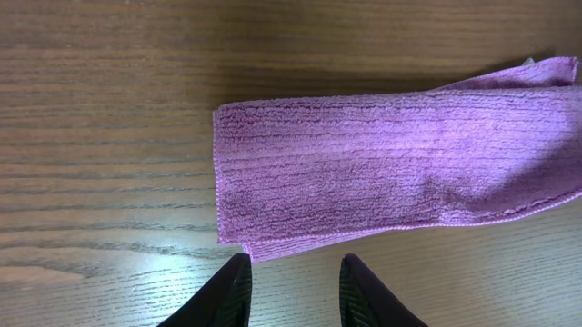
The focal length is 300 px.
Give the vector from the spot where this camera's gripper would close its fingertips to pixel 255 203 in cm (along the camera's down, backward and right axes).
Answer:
(-0.8, -9.5, -2.3)

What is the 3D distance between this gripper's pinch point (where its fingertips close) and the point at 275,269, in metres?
0.13

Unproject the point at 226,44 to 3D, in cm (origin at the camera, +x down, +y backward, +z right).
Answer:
(-7.7, -19.1, -4.3)

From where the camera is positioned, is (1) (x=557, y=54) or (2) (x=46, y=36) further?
(1) (x=557, y=54)

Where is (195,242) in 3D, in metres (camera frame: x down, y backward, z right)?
(0.053, -0.201, -0.066)

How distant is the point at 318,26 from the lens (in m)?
0.20

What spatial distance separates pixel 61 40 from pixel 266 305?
0.711 ft

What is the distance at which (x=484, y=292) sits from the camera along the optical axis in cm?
26.0

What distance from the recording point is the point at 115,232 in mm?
189

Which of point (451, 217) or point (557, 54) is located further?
point (557, 54)

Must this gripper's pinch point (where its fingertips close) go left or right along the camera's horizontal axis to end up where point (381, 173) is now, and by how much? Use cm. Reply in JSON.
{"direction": "right", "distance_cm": 6.3}

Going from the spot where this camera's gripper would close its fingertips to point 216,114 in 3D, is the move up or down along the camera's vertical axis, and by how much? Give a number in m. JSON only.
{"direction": "up", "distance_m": 0.063}

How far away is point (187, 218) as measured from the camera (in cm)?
19.8

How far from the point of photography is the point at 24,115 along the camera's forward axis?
0.17m

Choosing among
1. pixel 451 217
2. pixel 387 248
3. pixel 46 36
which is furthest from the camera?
pixel 387 248

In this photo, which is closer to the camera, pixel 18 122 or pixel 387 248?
pixel 18 122

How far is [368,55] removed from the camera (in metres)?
0.21

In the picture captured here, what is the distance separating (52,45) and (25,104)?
3.8cm

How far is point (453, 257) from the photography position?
9.78 inches

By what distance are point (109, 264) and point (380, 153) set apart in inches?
7.67

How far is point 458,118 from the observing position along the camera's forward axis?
0.678 ft

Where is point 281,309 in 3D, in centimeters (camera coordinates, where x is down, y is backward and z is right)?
(10.9, -21.9, -0.9)

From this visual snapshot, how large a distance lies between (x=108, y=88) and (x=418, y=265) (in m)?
0.26

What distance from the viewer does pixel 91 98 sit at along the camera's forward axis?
0.583ft

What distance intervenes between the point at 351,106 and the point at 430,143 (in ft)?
0.22

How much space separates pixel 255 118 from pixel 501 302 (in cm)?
27.5

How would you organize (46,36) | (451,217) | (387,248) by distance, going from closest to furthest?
(46,36) → (451,217) → (387,248)
